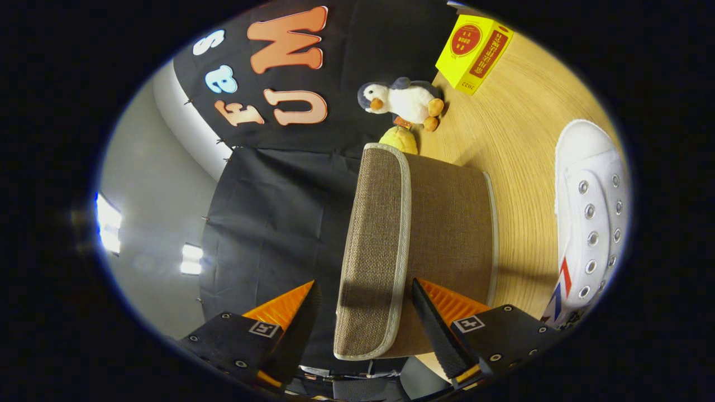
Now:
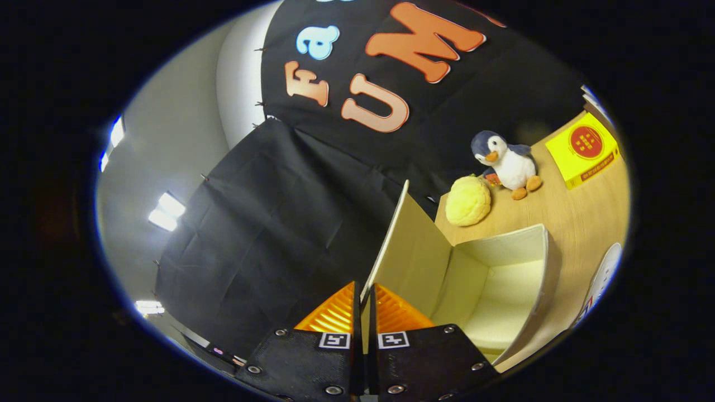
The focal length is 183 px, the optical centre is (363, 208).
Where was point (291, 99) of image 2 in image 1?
[238, 128]
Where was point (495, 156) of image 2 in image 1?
[377, 102]
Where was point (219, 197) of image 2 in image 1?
[223, 229]
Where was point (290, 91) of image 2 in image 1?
[233, 123]
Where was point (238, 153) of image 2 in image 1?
[222, 187]
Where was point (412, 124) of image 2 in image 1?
[334, 105]
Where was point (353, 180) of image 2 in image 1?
[319, 172]
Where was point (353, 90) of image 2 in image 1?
[272, 103]
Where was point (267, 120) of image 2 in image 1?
[234, 151]
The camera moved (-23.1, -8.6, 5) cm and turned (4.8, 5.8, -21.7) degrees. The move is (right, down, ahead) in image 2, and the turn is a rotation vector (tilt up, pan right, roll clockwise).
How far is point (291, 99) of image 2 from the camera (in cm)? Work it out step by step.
In image 1: (238, 128)
Lens distortion: too large to triangulate
Estimated depth ≈ 86.3 cm
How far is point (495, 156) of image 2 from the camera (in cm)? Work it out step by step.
In image 1: (377, 102)
Lens distortion: too large to triangulate
Estimated depth ≈ 35.3 cm
